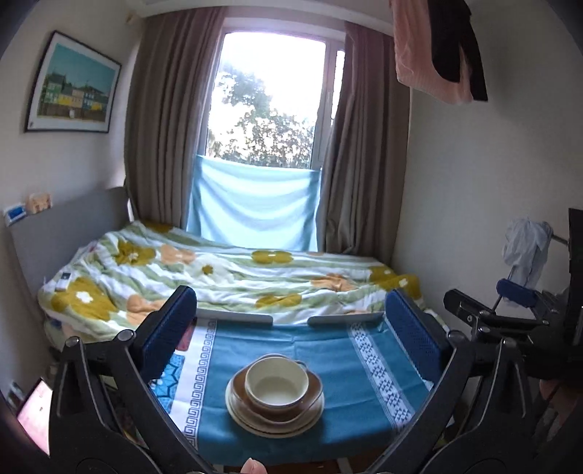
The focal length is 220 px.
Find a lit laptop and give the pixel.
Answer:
(35,412)

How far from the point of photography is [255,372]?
0.35 meters

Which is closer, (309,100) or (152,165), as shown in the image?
(152,165)

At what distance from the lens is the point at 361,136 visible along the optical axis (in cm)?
144.0

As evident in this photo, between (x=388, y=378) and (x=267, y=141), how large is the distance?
1.64m

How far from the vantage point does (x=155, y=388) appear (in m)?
0.31

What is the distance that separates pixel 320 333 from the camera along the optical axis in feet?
1.95

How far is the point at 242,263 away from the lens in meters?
1.28

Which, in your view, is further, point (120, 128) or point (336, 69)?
point (336, 69)

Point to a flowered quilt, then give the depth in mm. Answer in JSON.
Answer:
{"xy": [226, 270], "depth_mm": 1176}

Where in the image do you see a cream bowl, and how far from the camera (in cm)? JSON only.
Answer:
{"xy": [277, 381], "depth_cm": 36.2}

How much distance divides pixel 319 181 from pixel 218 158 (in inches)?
31.84

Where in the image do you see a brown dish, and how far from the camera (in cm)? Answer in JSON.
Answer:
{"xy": [313, 396], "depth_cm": 31.2}

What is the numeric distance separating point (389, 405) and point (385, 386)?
61 millimetres

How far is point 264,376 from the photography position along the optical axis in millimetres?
363

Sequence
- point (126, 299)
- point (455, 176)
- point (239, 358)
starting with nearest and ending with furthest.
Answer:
point (239, 358)
point (126, 299)
point (455, 176)

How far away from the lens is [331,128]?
1.51m

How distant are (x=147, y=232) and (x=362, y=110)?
171.5cm

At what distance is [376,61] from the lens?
4.271 feet

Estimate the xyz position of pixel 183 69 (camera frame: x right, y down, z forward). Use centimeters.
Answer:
(-75.7, -107.2, 116.5)

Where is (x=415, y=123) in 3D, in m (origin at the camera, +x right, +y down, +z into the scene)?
(0.945, -0.759, 1.407)
